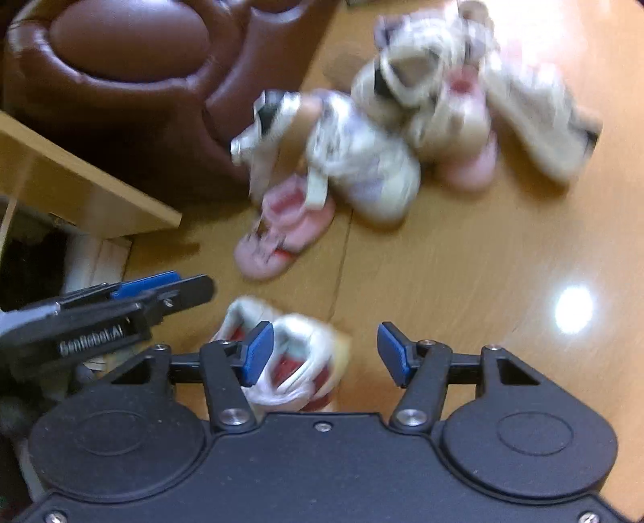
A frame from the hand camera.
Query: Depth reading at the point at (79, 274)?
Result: around 414 mm
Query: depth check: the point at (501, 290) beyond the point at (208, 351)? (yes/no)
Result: yes
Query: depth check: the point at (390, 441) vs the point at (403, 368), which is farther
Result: the point at (403, 368)
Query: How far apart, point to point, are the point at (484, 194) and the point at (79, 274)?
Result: around 642 mm
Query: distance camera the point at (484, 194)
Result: around 244 mm
